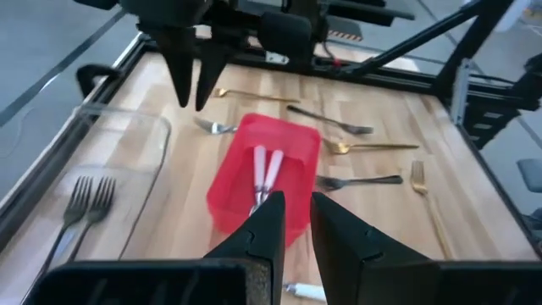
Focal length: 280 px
Question: From the camera's viewpoint, on which side of the handle at (394, 179) is the dark fork at (102, 202) not located: right or left?
Answer: right

Question: If you packed items into a bag while scanning the picture left to right, would the shiny silver fork at (213, 127) go in after the handle at (394, 179)?
Answer: no

Question: Nudging the dark fork at (102, 202) so it sits further from the image's vertical centre line means moving it which way, left or right?
Answer: left

